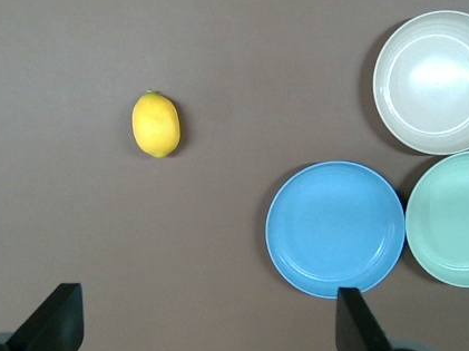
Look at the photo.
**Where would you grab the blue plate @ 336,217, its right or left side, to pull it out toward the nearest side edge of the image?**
right

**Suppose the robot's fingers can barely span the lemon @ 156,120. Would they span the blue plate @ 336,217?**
no

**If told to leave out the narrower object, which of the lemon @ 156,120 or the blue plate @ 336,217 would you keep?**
the blue plate

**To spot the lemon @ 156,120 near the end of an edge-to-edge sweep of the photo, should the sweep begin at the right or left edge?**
right

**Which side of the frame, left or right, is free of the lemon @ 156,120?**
right

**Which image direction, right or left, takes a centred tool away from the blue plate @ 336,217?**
left

